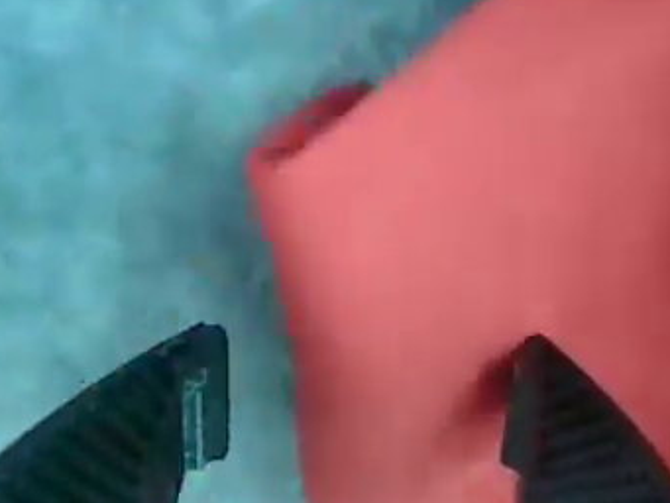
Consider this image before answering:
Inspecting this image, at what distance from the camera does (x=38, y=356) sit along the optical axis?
138 millimetres

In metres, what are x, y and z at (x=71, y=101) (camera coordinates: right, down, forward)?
(-0.033, -0.019, 0.110)

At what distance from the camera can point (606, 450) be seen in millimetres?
103

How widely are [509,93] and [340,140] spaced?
0.021m

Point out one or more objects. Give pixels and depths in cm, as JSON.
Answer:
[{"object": "red shirt", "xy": [588, 132], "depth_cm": 11.0}, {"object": "gray tabletop", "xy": [40, 34], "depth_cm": 10.4}]

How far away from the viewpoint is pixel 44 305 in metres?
0.132

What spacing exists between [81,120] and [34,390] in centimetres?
5.3

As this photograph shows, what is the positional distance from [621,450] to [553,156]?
3.6 cm

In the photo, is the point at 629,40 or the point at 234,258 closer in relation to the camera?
the point at 629,40

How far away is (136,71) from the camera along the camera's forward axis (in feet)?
0.352

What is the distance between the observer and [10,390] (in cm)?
14.4

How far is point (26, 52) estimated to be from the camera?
0.345 feet

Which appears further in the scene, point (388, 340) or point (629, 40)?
point (388, 340)

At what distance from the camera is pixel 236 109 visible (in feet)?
0.364

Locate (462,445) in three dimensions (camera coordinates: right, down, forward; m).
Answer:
(0.019, 0.028, 0.132)

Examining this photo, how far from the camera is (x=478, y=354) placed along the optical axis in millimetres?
123

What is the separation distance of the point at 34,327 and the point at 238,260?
3.5 cm
